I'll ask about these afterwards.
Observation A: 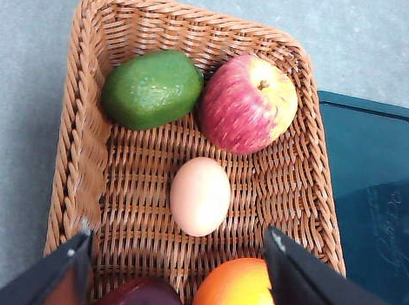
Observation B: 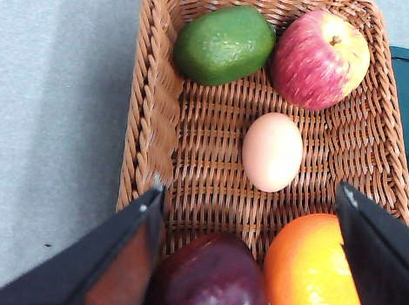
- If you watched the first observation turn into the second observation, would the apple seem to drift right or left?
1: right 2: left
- 1: right
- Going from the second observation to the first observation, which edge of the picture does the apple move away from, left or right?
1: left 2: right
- 2: right
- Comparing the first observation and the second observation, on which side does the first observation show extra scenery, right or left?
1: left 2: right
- 2: right
